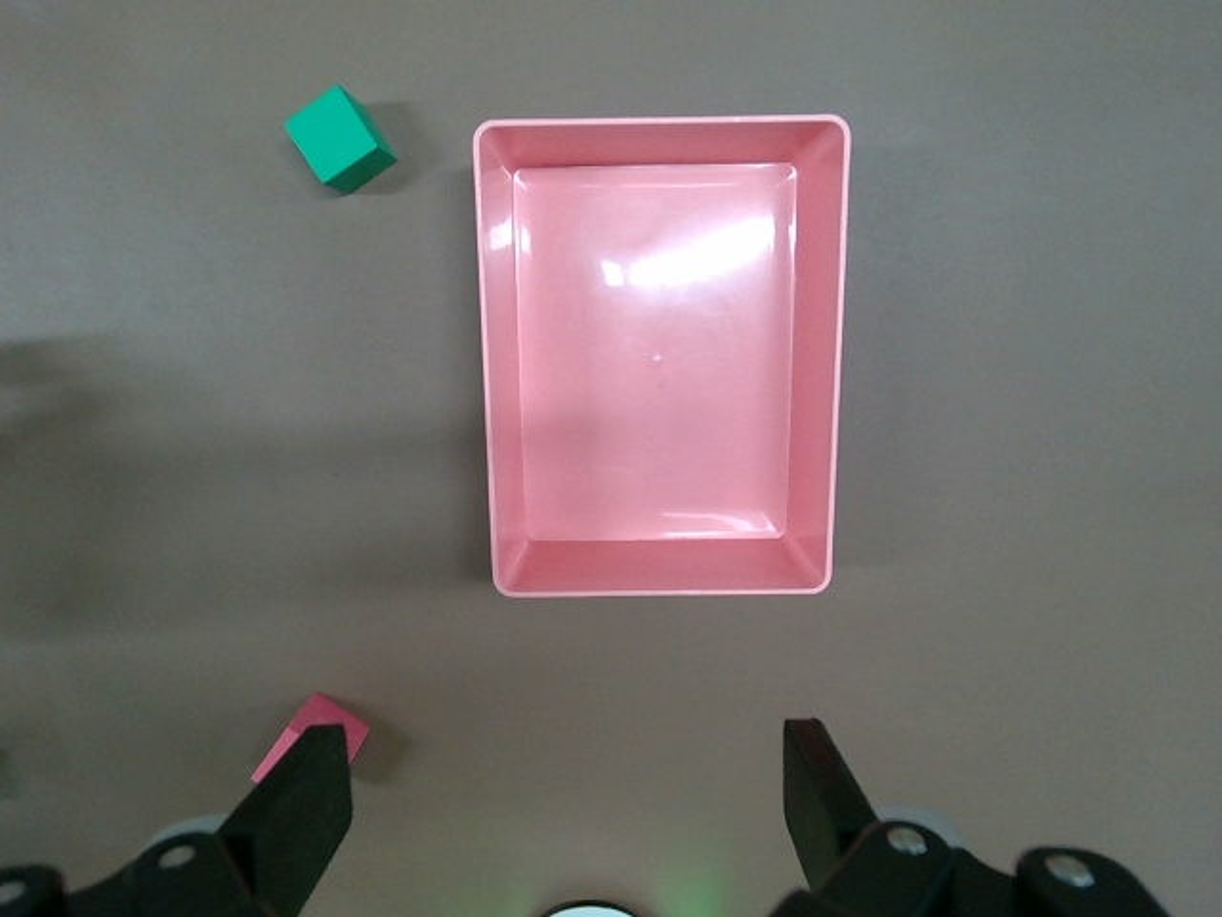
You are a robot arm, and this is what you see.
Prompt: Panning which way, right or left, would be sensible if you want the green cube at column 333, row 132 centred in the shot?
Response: Left.

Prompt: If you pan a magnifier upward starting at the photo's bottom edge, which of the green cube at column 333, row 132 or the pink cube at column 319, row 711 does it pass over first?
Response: The pink cube.

